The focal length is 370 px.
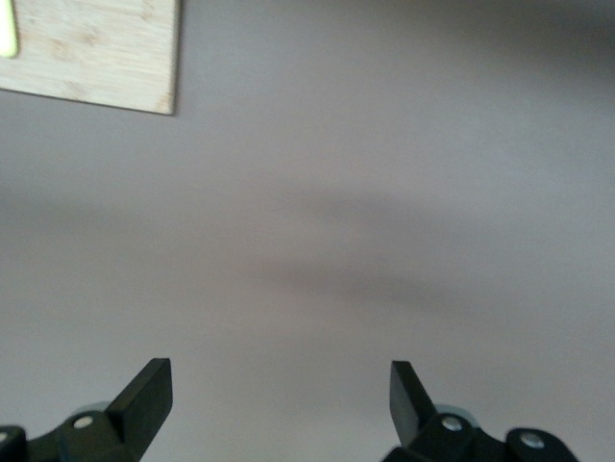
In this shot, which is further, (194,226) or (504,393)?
(504,393)

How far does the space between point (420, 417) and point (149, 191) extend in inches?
16.02

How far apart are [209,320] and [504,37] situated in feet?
1.628

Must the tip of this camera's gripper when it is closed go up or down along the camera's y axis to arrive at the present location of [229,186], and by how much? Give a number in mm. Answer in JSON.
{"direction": "up", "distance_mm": 115}

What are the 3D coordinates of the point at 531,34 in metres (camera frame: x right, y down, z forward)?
(0.253, -0.226, 0.420)

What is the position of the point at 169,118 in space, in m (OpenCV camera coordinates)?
(-0.157, -0.127, 0.415)

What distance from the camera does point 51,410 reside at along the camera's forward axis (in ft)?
1.680

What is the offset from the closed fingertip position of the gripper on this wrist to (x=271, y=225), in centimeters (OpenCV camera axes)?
(-3.7, -6.8, 29.8)

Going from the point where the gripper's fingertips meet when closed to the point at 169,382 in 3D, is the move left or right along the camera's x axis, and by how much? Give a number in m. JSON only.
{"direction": "left", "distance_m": 0.047}

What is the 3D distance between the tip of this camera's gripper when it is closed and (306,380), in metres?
0.400

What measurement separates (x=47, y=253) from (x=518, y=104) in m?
0.597

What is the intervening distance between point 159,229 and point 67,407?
0.980 ft

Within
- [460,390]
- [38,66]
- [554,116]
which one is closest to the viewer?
[38,66]

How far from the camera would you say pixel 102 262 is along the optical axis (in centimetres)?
45.6

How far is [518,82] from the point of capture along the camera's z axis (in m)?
0.435

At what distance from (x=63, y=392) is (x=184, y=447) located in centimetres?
18.7

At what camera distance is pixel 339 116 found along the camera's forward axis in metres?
0.430

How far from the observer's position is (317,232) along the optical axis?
1.540 feet

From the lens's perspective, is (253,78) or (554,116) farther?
(554,116)

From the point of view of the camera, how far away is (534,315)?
535 millimetres

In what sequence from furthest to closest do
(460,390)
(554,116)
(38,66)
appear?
(460,390), (554,116), (38,66)

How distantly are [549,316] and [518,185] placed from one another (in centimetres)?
21.0

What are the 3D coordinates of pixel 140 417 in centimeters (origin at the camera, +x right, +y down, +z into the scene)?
(-5.6, 6.1, 12.3)

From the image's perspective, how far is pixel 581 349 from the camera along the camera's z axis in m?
0.561

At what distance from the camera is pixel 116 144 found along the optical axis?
419mm

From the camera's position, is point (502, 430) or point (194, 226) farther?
point (502, 430)

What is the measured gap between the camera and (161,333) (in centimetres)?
49.2
